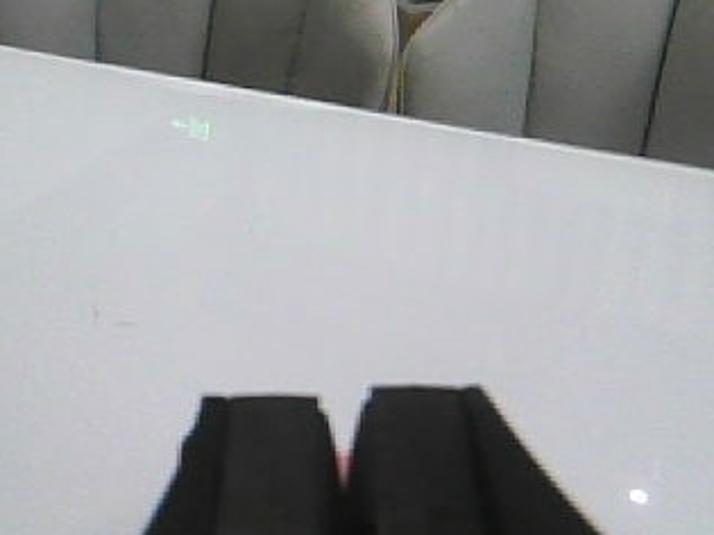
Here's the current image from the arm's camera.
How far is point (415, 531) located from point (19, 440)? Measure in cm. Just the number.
44.5
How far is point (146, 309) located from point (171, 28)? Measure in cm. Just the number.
71.0
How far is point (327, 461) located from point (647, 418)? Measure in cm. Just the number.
48.9
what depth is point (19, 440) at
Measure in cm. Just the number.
51.1
